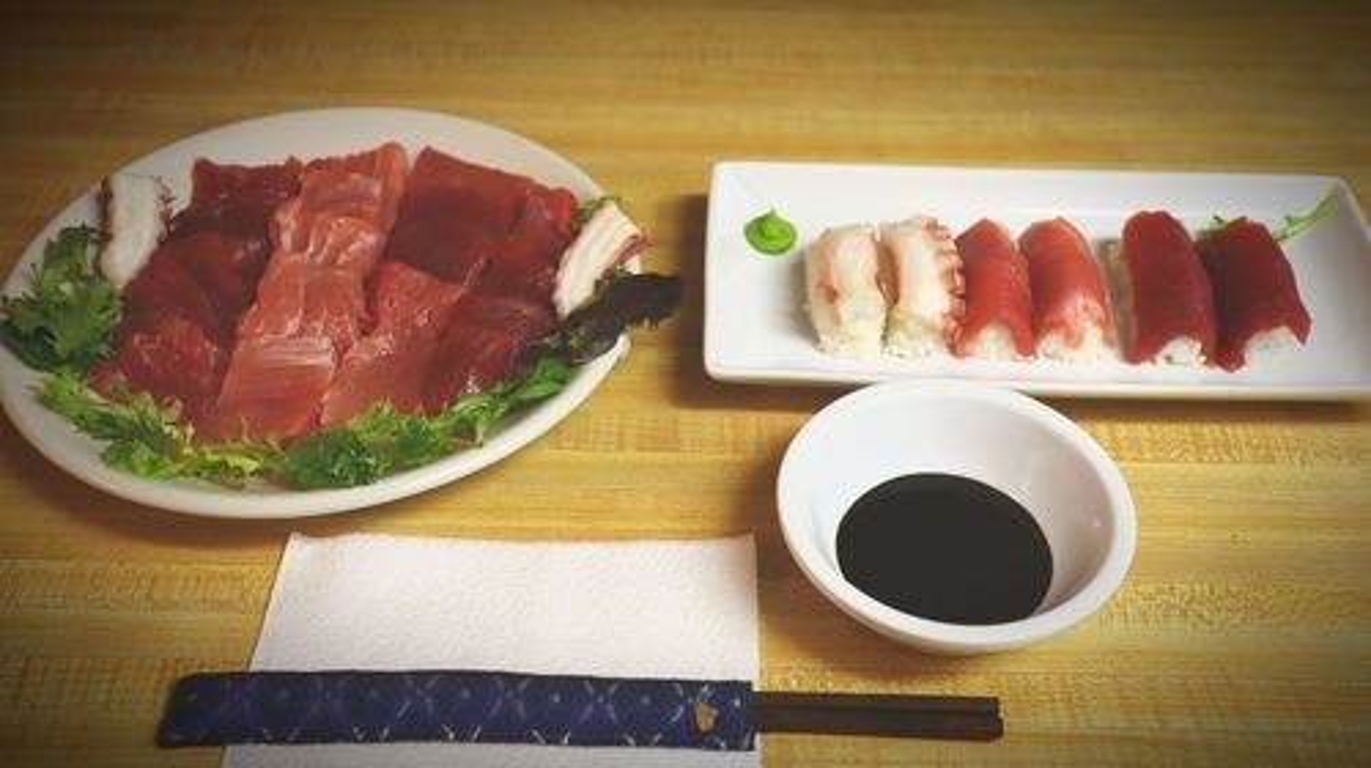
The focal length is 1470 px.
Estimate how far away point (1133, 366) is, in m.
0.484
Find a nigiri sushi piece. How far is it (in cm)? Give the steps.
Pixel: (1163, 294)
Endpoints: (1147, 212), (1177, 363)
Size in pixels = √((1177 − 1147)² + (363 − 212)²) = 154 px
Actual size ≈ 5.1 cm
Distance from the camera = focal length × actual size ÷ size in pixels = 1470 × 5.1 ÷ 154 = 48.7 cm
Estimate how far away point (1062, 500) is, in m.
0.426
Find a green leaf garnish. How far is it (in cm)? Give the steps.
Pixel: (1292, 220)
Endpoints: (1205, 229), (1336, 207)
Size in pixels = √((1336 − 1205)² + (229 − 207)²) = 133 px
Actual size ≈ 4.8 cm
Distance from the camera = focal length × actual size ÷ size in pixels = 1470 × 4.8 ÷ 133 = 53.1 cm
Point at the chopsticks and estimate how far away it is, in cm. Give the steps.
Pixel: (878, 714)
Endpoints: (749, 711), (1002, 722)
Size in pixels = √((1002 − 749)² + (722 − 711)²) = 253 px
Actual size ≈ 6.8 cm
Distance from the camera = focal length × actual size ÷ size in pixels = 1470 × 6.8 ÷ 253 = 39.5 cm
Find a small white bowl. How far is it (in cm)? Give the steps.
Pixel: (972, 453)
Endpoints: (782, 462), (1136, 536)
Size in pixels = √((1136 − 782)² + (536 − 462)²) = 362 px
Actual size ≈ 10.6 cm
Distance from the camera = focal length × actual size ÷ size in pixels = 1470 × 10.6 ÷ 362 = 43.0 cm
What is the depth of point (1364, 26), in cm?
66.7
